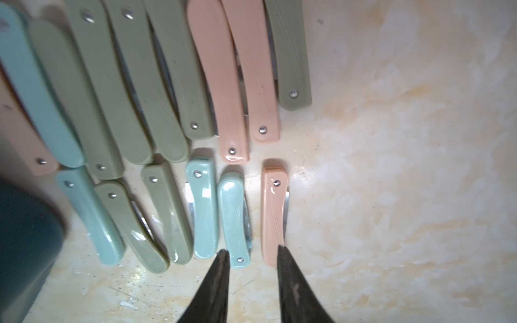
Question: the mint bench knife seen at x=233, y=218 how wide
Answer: about 2.5 cm

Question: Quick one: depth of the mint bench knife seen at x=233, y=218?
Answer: about 16.2 cm

